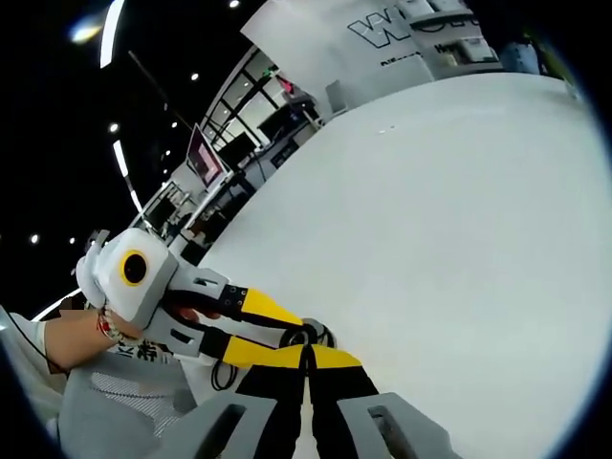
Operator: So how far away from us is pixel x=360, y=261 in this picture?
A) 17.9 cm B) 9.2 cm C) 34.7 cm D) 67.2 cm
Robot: A
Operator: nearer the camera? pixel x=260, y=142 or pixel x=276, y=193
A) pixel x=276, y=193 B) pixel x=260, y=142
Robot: A
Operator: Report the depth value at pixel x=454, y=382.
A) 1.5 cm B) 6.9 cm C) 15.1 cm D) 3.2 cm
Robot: B
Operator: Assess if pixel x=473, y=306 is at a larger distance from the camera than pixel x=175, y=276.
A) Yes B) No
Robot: B
